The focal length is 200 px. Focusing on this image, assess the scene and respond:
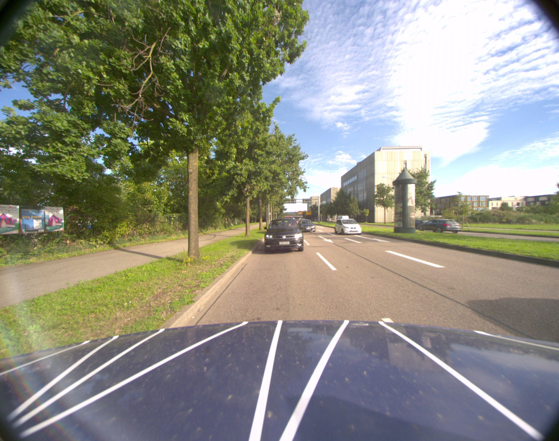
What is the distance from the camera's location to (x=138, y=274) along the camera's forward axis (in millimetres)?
5606

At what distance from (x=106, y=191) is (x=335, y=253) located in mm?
11037

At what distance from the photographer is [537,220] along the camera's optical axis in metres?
43.5

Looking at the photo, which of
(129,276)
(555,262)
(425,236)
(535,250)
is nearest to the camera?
(129,276)

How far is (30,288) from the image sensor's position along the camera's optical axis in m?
4.47

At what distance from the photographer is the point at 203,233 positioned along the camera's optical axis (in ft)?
64.1

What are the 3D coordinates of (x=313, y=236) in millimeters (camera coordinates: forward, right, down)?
(18245, 3070, 1273)

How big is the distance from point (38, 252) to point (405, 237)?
1741cm

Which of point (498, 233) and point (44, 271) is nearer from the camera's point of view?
point (44, 271)

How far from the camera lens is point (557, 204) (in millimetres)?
16214

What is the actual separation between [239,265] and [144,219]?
27.5ft

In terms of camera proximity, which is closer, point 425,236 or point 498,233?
point 425,236

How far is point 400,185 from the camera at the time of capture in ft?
51.2

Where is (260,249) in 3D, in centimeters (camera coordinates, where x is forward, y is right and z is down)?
(1146, -120, 155)

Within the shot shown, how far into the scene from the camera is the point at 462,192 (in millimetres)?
25225

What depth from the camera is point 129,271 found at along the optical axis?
5967mm

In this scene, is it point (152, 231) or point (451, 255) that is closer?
point (451, 255)

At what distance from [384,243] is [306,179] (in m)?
13.8

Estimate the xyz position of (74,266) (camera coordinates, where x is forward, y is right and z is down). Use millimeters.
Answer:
(6366, -6686, 1413)

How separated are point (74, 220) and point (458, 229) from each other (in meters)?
26.7

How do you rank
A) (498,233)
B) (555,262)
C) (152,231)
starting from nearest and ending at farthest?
(555,262)
(152,231)
(498,233)

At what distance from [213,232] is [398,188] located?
1813 centimetres

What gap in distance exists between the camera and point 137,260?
7542 millimetres
